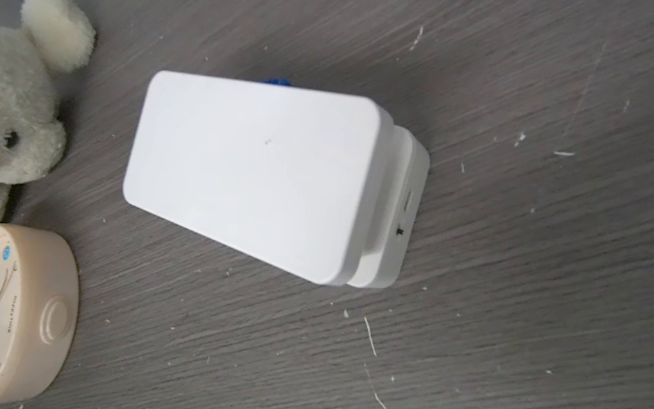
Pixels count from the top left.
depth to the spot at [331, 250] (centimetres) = 15.5
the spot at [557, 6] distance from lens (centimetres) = 17.4
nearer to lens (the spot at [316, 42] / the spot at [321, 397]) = spot at [321, 397]
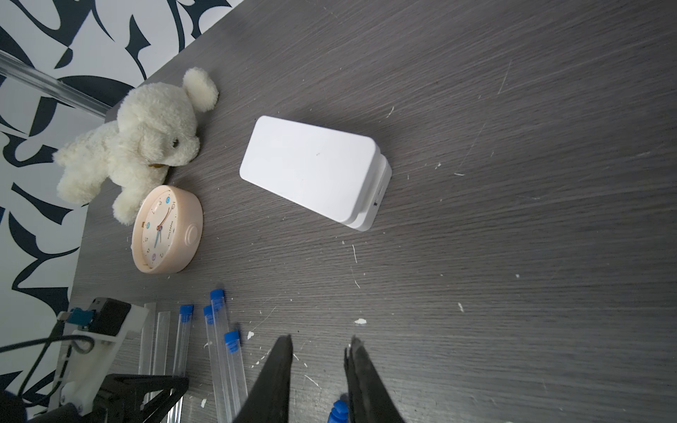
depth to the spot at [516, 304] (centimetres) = 16.2
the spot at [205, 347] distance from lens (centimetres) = 30.4
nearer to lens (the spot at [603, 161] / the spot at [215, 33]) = spot at [603, 161]
